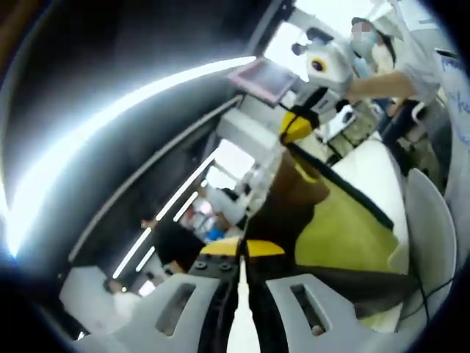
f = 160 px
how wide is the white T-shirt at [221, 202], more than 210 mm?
yes
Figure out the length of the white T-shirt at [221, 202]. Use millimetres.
656 mm
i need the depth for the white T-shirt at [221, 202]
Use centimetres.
229.2 cm
